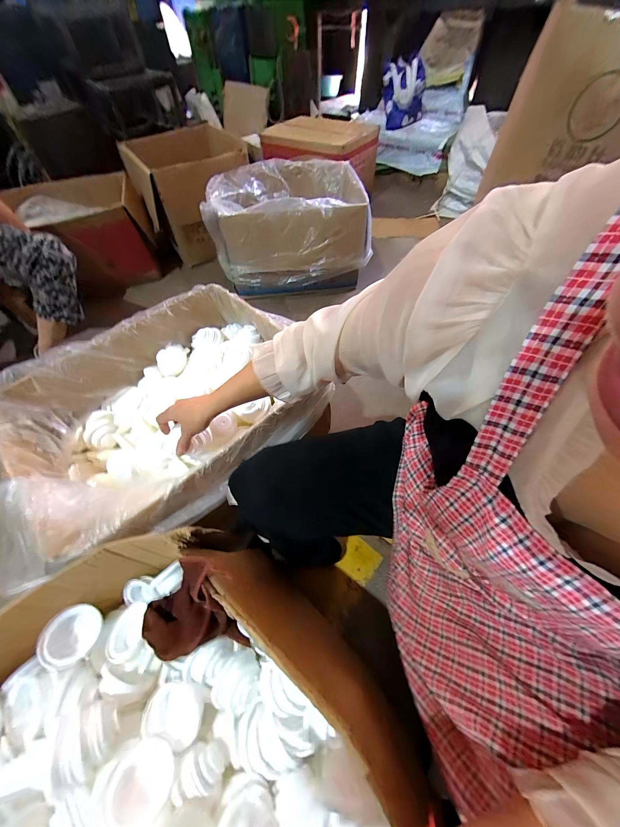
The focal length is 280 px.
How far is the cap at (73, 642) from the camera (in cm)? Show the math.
Edge pixels: (92, 605), (47, 670)
True size ≈ 12.0 cm
Apparent size = √((92 − 47)² + (670 − 605)²) = 79 px
Depth = focal length × true size / apparent size = 280 × 12.0 / 79 = 42.5 cm
